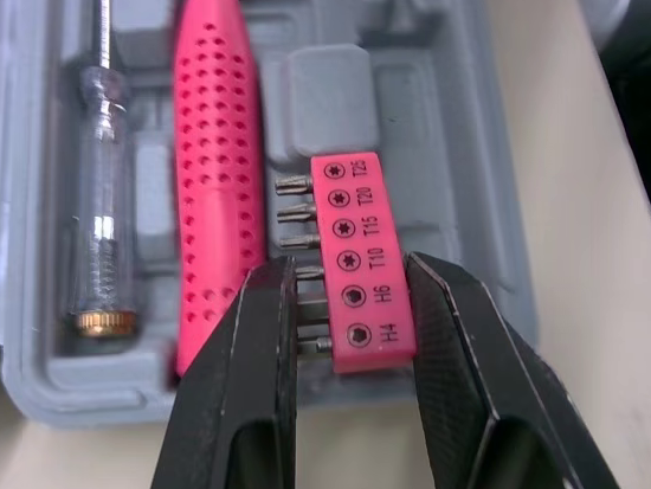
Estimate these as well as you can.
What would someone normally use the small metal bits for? They fit into a driver to turn screws with matching heads.
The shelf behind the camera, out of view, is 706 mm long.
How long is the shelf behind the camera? 706 mm
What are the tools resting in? A grey molded plastic tray
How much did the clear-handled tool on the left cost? The photo can't tell us that.
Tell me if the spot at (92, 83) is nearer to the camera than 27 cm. Yep.
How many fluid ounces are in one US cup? 8 fluid ounces
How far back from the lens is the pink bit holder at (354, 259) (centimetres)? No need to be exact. 9 cm.
